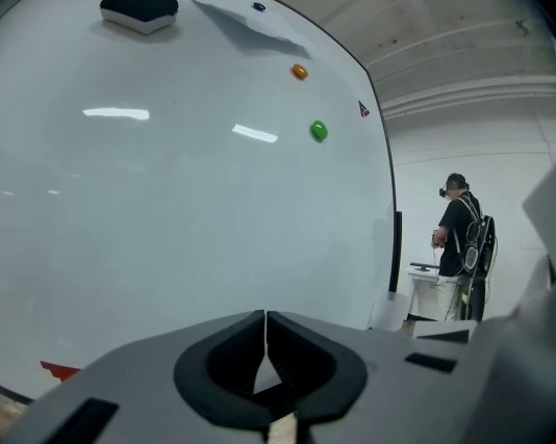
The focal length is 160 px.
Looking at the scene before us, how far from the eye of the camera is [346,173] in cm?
26.6

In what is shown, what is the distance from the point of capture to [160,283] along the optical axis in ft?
0.335

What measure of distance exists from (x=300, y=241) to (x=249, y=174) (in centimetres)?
10.1

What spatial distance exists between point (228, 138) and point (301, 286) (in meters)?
0.191

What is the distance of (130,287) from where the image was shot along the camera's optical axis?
0.285 feet

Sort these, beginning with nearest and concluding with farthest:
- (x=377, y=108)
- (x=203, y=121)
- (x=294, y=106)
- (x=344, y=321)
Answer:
(x=203, y=121) < (x=294, y=106) < (x=344, y=321) < (x=377, y=108)

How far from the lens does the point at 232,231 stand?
144 mm

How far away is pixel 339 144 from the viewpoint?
262mm

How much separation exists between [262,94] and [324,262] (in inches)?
9.64

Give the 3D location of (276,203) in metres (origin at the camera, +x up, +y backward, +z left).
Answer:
(0.021, -0.176, 0.002)

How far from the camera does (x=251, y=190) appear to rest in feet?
0.521

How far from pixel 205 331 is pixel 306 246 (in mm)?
156

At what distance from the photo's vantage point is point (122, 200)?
0.292 ft

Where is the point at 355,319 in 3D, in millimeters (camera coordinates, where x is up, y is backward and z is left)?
(-199, -275, -165)

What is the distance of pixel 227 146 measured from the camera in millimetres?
146

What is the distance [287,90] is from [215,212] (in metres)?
0.212

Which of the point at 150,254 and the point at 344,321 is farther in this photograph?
the point at 344,321

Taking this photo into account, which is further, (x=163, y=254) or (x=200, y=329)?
(x=163, y=254)

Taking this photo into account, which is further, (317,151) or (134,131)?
(317,151)

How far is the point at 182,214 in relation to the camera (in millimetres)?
118

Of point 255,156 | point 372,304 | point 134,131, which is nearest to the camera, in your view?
point 134,131

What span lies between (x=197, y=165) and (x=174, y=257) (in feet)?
0.271

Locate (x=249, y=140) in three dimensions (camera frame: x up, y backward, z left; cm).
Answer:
(8.9, -16.1, 3.0)
